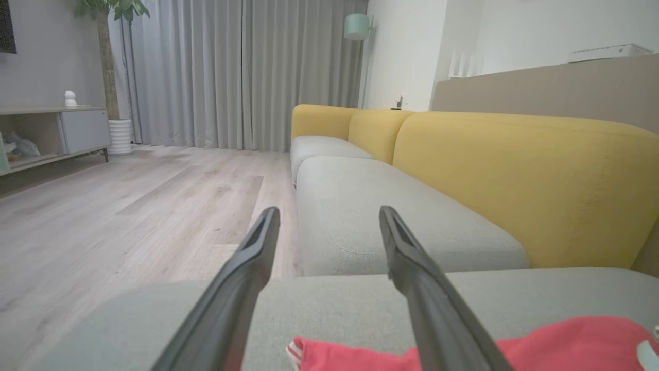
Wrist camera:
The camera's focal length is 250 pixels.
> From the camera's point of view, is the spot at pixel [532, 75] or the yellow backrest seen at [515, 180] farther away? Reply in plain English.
Of the yellow backrest seen at [515, 180] and the spot at pixel [532, 75], the one with the larger depth is the spot at pixel [532, 75].
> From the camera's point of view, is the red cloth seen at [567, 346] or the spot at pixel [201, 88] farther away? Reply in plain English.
Of the spot at pixel [201, 88] and the red cloth seen at [567, 346], the one with the larger depth is the spot at pixel [201, 88].
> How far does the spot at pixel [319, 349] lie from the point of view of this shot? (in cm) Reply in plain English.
The spot at pixel [319, 349] has a depth from the camera of 23.1 centimetres.
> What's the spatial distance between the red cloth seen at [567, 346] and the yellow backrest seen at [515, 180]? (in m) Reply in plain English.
Taking depth into account, the red cloth seen at [567, 346] and the yellow backrest seen at [515, 180] are 0.607 metres apart.
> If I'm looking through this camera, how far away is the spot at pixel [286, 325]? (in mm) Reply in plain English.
The distance between the lens and the spot at pixel [286, 325] is 304 millimetres.
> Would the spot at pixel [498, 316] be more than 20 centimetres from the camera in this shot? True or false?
True
